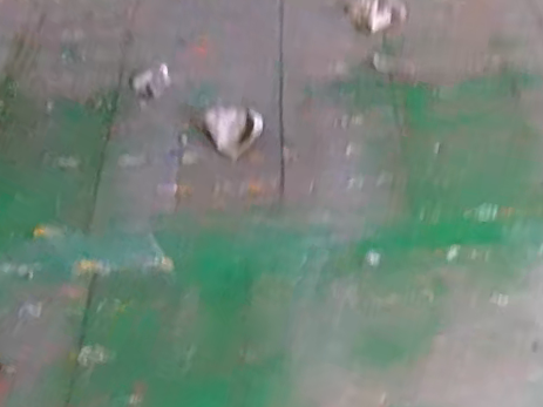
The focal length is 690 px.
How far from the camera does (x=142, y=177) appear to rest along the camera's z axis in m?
0.787

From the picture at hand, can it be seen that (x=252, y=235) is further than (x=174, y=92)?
No

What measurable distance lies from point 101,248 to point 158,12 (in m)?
0.444

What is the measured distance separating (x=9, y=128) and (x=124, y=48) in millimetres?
200

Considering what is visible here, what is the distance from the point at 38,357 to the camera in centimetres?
64.2

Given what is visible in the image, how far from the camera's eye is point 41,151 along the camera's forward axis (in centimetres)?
83.7

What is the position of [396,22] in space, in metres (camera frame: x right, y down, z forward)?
(0.175, -0.252, 0.960)

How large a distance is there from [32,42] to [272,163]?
17.13 inches

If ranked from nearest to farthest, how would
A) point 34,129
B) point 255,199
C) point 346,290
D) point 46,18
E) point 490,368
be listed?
point 490,368
point 346,290
point 255,199
point 34,129
point 46,18

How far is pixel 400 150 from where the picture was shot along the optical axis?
2.612 feet

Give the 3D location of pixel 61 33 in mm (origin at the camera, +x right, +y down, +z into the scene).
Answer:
(-308, -249, 1000)

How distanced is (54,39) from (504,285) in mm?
703

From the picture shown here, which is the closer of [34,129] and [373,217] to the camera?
[373,217]

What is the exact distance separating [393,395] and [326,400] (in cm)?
5.8

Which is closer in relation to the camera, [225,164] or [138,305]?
[138,305]

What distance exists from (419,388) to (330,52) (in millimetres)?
495

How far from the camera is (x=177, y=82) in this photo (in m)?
0.898

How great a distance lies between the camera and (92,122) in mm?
863

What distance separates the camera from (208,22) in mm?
997

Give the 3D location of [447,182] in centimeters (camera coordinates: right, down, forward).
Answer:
(19.4, -2.3, 75.9)

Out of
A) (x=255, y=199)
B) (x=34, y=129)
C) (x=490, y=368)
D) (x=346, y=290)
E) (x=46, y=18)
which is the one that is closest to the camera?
(x=490, y=368)

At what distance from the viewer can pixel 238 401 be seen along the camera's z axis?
1.969ft

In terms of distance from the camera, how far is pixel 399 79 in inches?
34.76
